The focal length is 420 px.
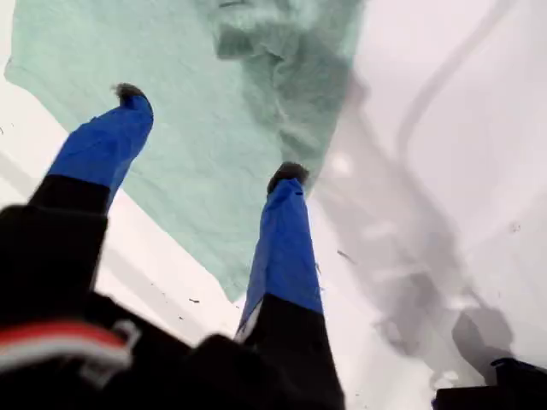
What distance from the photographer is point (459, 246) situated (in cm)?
24.4

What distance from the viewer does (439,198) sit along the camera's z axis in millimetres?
236

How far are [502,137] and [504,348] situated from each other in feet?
0.443

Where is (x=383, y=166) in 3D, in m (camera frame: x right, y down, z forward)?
(0.065, -0.022, 0.241)

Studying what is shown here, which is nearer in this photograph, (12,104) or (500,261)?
(500,261)

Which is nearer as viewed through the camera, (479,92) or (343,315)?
(479,92)

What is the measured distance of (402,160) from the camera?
23.5cm

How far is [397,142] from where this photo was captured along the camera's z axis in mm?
232

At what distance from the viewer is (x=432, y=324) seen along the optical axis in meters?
0.273

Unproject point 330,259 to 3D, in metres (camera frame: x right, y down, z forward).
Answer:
(0.040, 0.036, 0.282)

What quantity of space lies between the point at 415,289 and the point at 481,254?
4.6 centimetres

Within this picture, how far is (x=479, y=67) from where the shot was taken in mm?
201

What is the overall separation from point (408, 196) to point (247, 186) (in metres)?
0.102

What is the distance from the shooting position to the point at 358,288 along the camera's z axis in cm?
28.4

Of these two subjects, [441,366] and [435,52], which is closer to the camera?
[435,52]

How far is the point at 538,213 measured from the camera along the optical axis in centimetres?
22.0

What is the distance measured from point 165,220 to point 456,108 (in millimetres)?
216
